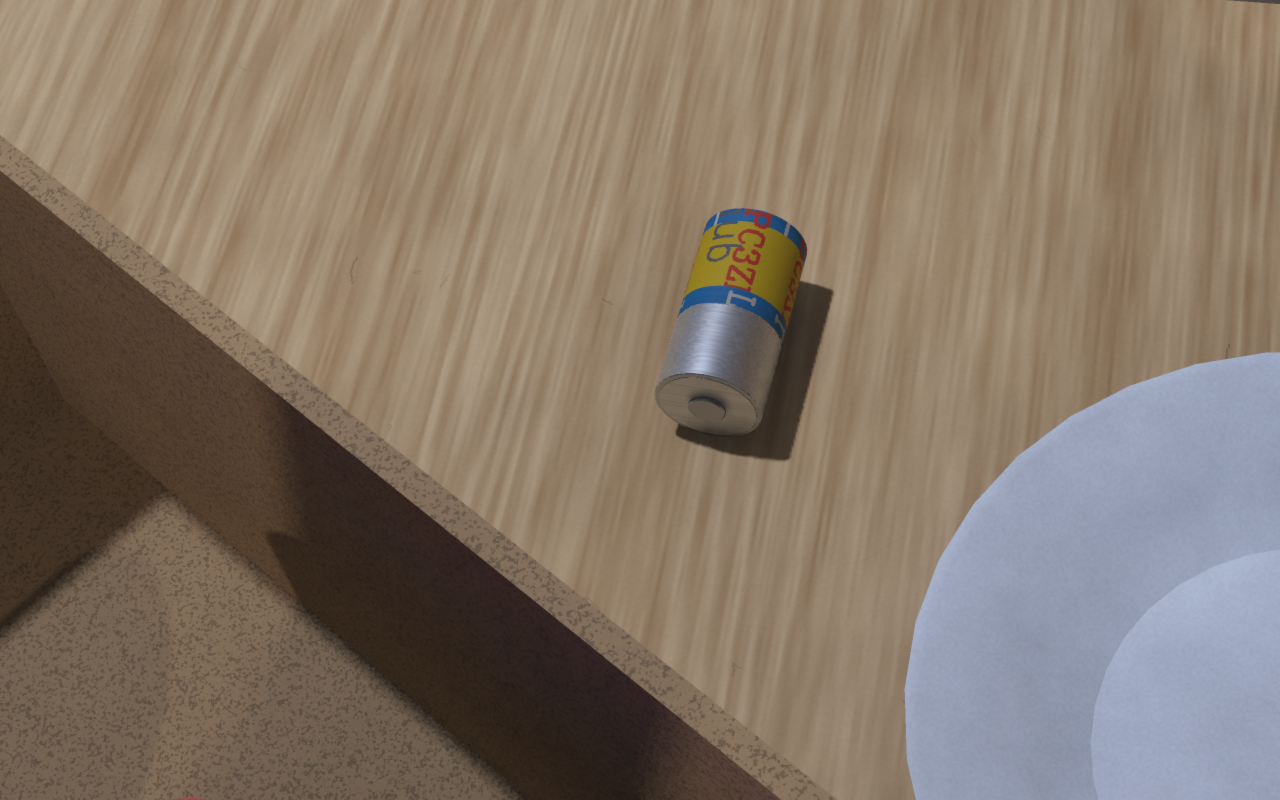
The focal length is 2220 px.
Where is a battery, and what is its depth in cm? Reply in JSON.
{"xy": [732, 323], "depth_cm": 51.9}
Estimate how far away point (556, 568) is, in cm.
51.7
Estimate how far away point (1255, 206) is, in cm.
55.6
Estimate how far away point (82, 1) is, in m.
0.63
